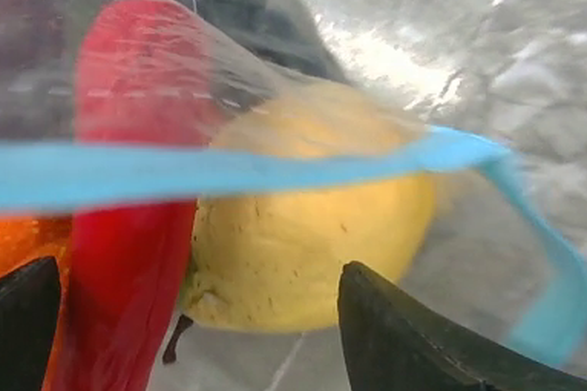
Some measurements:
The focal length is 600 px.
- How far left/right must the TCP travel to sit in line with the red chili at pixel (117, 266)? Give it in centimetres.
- 1.9cm to the left
